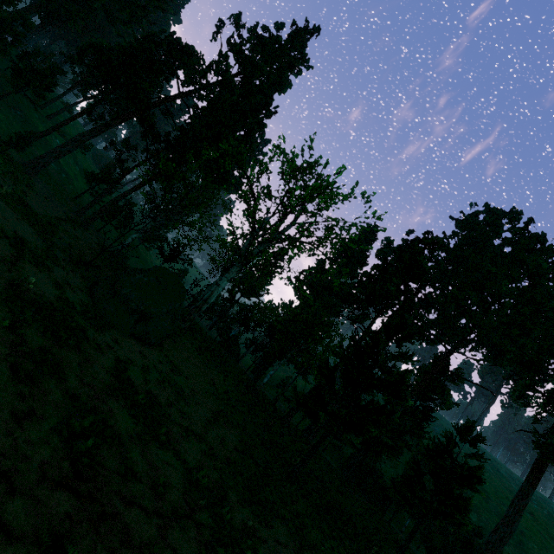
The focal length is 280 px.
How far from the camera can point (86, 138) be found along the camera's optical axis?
32.1 m

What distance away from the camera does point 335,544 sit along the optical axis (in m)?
15.7

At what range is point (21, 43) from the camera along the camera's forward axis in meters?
37.7

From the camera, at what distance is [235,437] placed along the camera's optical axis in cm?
1775

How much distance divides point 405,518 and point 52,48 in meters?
129

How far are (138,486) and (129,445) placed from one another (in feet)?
5.30

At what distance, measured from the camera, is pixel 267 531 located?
12.5 m

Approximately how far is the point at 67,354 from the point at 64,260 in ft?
38.9

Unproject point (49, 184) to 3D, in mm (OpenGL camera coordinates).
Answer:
(-28275, 11472, -34469)

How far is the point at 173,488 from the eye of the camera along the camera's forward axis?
931 centimetres

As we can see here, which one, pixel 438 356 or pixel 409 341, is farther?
pixel 438 356

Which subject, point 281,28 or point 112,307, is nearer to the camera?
point 112,307

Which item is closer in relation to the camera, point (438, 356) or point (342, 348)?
point (342, 348)

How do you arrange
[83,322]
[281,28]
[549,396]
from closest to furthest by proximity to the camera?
1. [83,322]
2. [549,396]
3. [281,28]

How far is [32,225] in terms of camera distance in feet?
61.3

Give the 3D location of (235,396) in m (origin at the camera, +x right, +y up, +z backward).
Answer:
(-3.24, -9.37, -21.80)

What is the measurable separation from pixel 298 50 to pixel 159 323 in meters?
44.3

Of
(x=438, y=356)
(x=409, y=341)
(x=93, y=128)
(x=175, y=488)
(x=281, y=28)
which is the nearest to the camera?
(x=175, y=488)

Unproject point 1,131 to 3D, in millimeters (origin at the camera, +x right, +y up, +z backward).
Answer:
(-30077, 15912, -30219)

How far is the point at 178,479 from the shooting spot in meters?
10.0

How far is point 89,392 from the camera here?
31.4 ft

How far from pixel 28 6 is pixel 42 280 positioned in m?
73.6

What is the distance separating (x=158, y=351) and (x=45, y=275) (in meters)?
8.43
